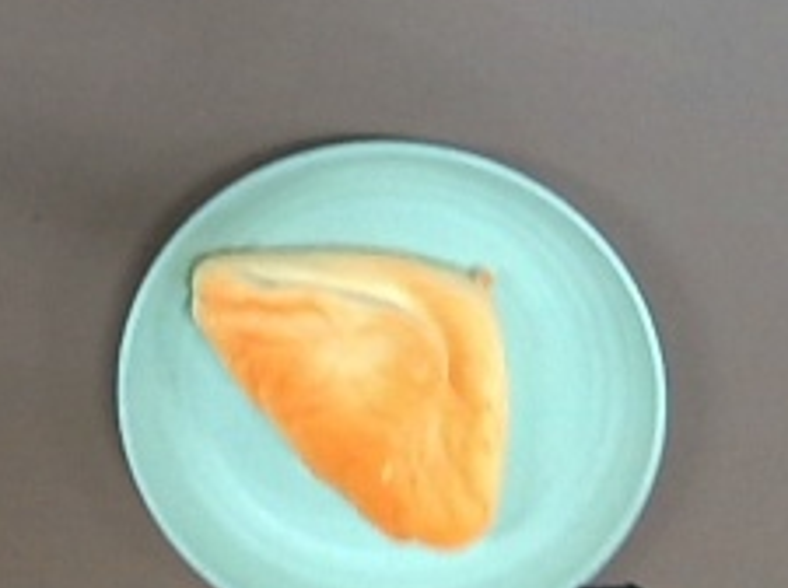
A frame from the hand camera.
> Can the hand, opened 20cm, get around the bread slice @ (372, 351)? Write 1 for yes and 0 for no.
1
